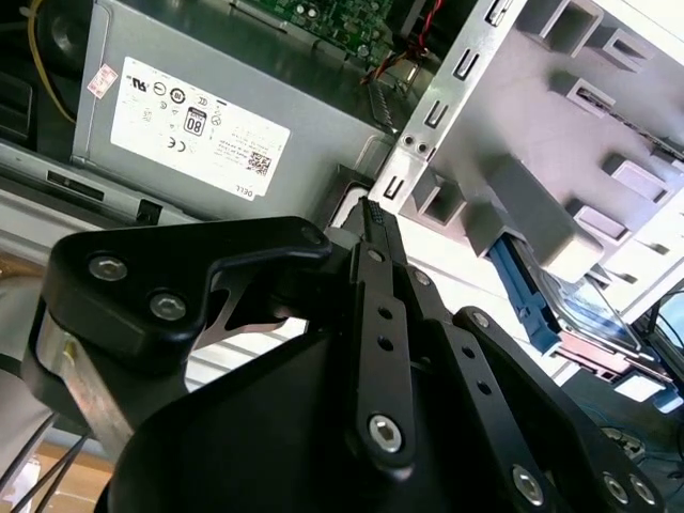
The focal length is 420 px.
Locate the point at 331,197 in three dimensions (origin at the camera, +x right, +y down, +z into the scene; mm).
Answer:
(-4, -27, 203)

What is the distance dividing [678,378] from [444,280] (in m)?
1.03

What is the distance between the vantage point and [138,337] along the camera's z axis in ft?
0.22

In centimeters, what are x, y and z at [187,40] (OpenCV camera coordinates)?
(-6.5, -9.0, 17.7)

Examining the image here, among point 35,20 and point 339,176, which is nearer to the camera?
point 339,176

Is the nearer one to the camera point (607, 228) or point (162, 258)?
point (162, 258)

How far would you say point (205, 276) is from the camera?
84 mm

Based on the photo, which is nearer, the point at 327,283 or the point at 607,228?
the point at 327,283

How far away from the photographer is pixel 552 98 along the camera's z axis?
328 millimetres

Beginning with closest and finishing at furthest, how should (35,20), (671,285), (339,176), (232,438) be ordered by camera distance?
(232,438) < (339,176) < (35,20) < (671,285)

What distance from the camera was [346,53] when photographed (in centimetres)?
31.1

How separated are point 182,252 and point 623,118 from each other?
350mm

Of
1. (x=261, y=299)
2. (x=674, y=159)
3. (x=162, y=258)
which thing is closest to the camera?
(x=162, y=258)

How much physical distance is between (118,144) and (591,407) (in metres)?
2.06

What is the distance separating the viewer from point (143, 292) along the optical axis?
7.4 centimetres

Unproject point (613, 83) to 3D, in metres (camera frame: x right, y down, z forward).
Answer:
(0.208, -0.130, 0.319)

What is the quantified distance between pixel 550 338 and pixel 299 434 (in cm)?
23.5

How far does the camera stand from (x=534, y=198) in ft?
0.96

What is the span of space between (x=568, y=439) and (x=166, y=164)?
0.20 metres

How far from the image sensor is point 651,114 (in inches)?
13.02

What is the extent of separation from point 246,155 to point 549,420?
16.6cm

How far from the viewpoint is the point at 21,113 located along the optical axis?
197 mm

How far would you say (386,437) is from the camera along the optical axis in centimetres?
6.4
